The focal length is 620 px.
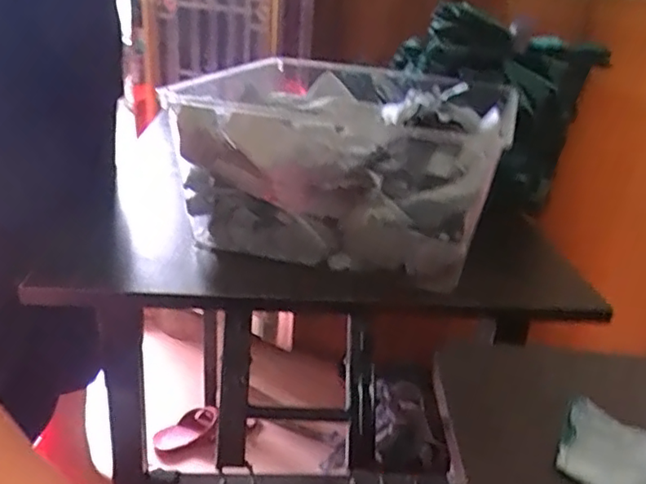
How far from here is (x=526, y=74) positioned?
0.727 m

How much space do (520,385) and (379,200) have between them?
19.4cm

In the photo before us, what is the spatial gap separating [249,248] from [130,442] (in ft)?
0.731

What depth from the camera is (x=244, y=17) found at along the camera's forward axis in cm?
135.1

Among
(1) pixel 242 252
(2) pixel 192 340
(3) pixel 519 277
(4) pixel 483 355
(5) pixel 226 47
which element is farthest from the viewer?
(2) pixel 192 340

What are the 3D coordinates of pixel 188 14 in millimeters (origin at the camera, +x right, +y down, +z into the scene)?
(-306, -520, 1421)

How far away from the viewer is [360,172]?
55.9 centimetres

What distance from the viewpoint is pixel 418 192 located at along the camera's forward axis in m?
0.601

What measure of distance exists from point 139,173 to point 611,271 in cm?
129.5

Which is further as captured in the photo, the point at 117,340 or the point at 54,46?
the point at 54,46

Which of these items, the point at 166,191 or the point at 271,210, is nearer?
the point at 271,210

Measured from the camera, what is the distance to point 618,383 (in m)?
0.473

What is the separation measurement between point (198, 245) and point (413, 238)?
0.209 meters

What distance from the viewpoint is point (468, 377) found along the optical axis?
0.527 m

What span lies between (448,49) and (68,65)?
0.448m

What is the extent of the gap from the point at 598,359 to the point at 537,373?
0.164 feet

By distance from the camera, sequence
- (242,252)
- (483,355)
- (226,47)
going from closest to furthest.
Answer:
1. (483,355)
2. (242,252)
3. (226,47)

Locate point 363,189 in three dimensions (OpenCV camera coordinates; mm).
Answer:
(36, -46, 551)

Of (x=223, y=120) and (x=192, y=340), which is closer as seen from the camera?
(x=223, y=120)

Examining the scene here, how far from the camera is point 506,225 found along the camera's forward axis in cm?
76.6

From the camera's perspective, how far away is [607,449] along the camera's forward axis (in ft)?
1.186

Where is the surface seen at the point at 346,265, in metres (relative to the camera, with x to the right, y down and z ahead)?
(0.021, 0.021, 0.573)

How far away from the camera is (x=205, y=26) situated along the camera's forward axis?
139.9 centimetres
